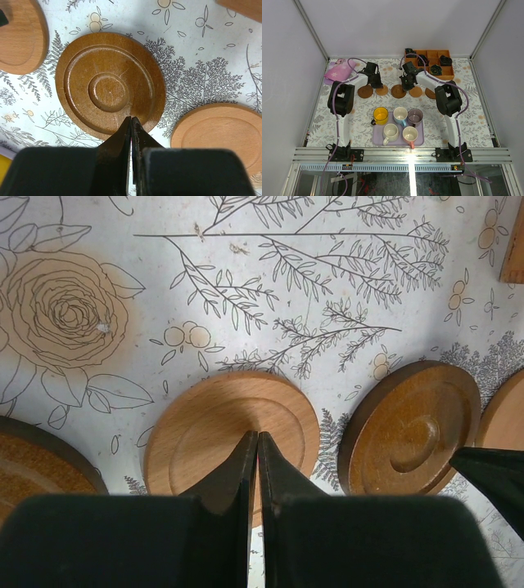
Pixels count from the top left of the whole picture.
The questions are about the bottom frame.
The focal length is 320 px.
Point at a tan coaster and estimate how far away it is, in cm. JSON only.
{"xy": [232, 433], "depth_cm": 14.9}
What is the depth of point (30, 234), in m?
0.10
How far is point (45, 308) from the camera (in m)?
0.11
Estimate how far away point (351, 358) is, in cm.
16.8
